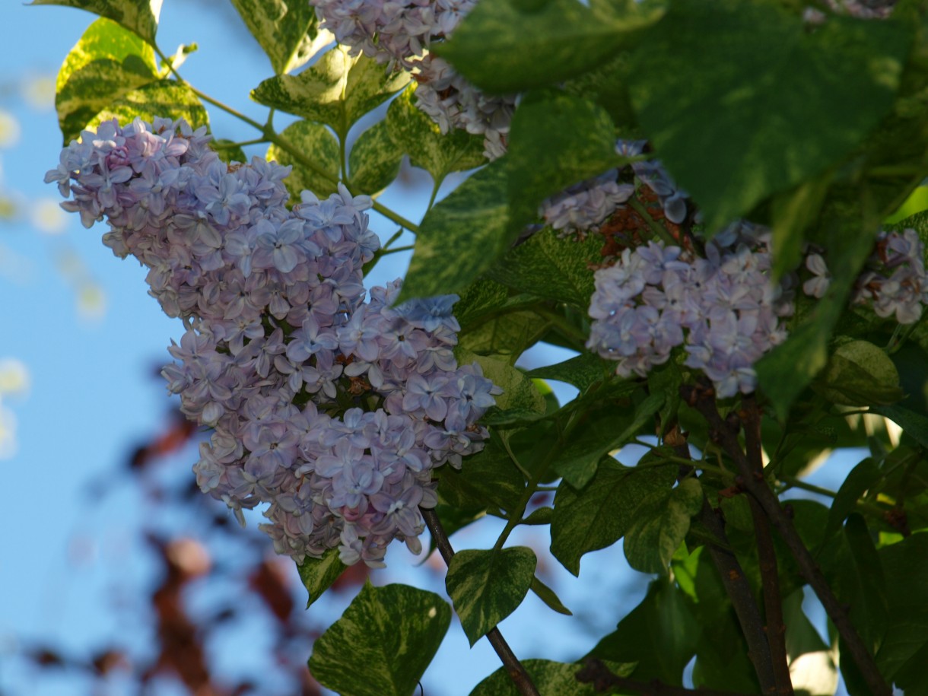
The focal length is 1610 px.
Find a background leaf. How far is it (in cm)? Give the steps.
Location: (100, 73)
Edges: (58, 125), (135, 34)
Apparent span = sqrt((135 - 58)^2 + (125 - 34)^2) = 119 px
Actual span ≈ 5.1 cm
Distance = focal length * actual span / apparent span = 1610 * 5.1 / 119 = 69.0 cm
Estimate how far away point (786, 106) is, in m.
0.399
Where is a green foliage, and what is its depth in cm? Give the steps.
Location: (488, 586)
Edges: (460, 619), (523, 547)
Apparent span = sqrt((523 - 460)^2 + (619 - 547)^2) = 96 px
Actual span ≈ 3.4 cm
Distance = focal length * actual span / apparent span = 1610 * 3.4 / 96 = 57.0 cm
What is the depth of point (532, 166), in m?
0.445
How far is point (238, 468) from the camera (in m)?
0.573
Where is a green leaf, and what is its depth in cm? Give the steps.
Location: (332, 90)
Edges: (252, 97), (408, 81)
Apparent span = sqrt((408 - 252)^2 + (97 - 81)^2) = 157 px
Actual span ≈ 6.6 cm
Distance = focal length * actual span / apparent span = 1610 * 6.6 / 157 = 67.7 cm
